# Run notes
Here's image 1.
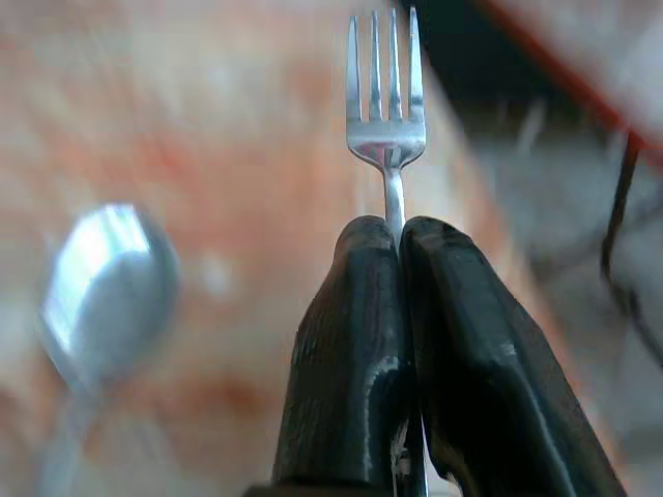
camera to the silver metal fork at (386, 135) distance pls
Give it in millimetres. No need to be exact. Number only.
120

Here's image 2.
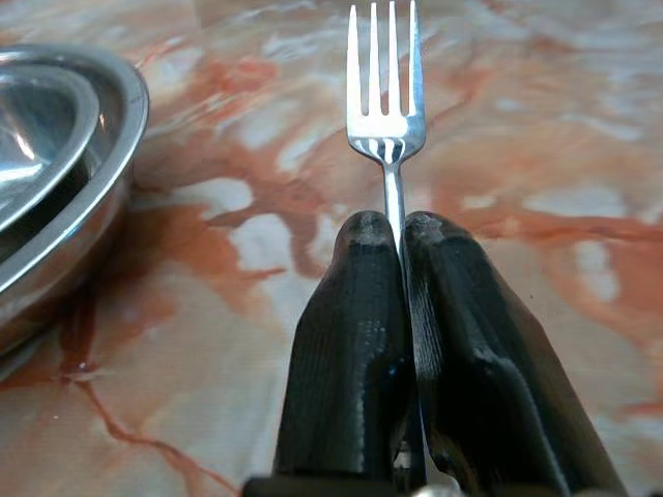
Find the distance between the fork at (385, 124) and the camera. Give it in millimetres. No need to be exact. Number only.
139

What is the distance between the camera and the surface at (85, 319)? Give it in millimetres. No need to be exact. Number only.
143

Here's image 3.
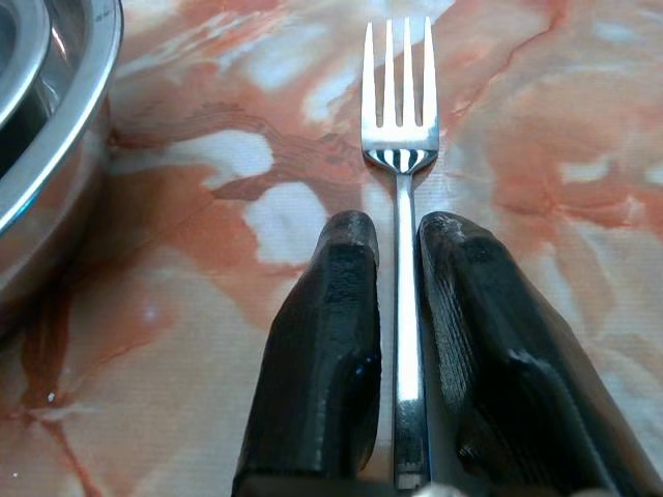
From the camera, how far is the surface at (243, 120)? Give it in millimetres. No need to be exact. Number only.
143

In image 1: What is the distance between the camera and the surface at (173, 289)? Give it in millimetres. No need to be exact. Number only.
145

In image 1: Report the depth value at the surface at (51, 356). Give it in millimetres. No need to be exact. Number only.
125

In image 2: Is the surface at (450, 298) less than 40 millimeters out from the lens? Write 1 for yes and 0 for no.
0

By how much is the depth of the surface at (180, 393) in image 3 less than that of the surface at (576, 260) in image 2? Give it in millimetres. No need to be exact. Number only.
46

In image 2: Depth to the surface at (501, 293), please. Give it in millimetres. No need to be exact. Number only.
66

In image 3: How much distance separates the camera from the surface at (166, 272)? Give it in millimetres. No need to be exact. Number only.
112

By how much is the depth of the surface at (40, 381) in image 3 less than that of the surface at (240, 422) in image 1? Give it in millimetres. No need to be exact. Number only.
24

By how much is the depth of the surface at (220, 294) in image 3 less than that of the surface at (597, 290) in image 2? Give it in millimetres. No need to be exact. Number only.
25

